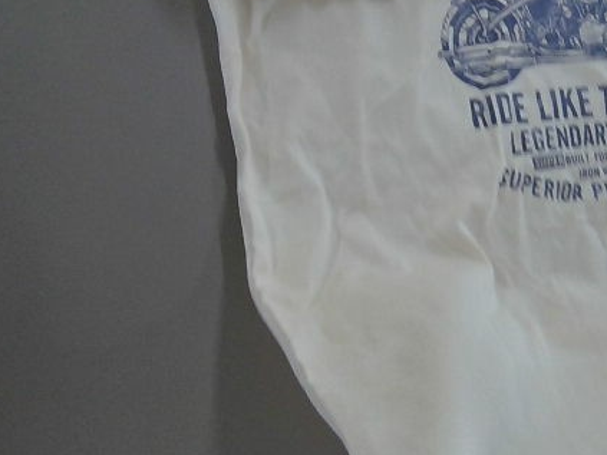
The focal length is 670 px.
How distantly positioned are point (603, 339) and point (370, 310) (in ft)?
0.45

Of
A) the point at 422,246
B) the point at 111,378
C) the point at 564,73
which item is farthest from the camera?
the point at 564,73

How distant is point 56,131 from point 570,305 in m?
0.28

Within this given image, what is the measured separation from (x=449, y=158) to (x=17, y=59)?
0.22 meters

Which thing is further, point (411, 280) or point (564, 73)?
point (564, 73)

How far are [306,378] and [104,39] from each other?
189 millimetres

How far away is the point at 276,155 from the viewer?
0.34m

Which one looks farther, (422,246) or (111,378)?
(422,246)

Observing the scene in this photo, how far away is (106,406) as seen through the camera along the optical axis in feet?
1.03

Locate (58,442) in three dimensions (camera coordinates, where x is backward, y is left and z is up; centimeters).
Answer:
(-31.1, 11.0, -9.7)

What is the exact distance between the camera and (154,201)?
328mm

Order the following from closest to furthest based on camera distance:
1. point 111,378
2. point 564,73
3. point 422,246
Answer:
point 111,378, point 422,246, point 564,73

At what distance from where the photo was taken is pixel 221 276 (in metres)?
0.33

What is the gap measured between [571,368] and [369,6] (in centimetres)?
22.1

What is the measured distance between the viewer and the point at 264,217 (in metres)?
0.33

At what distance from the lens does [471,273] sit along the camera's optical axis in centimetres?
34.2

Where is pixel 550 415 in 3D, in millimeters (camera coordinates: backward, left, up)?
(-338, -129, -98)

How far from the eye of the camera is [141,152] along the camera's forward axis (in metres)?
0.33

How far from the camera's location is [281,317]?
326 mm

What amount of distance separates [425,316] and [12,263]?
19.5 cm

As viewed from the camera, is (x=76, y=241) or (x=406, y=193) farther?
(x=406, y=193)

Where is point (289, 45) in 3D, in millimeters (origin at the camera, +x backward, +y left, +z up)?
(-342, 7, 93)

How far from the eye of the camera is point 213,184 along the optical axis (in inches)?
13.08
